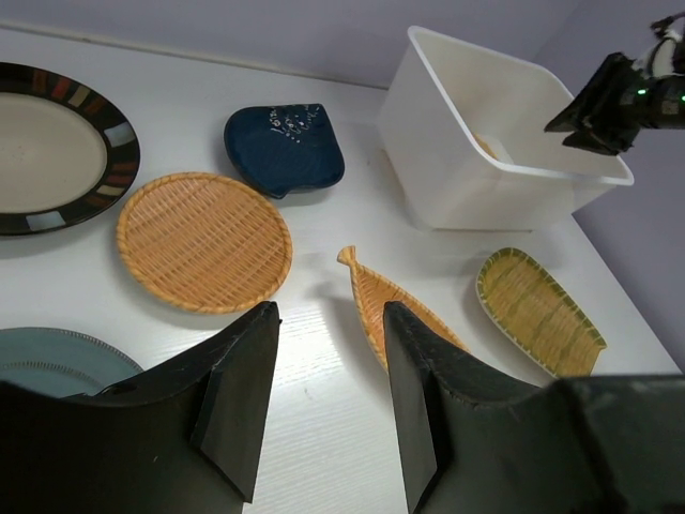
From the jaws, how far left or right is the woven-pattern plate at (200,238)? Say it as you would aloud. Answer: six inches left
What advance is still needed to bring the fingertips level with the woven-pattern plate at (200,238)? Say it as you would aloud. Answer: nine inches
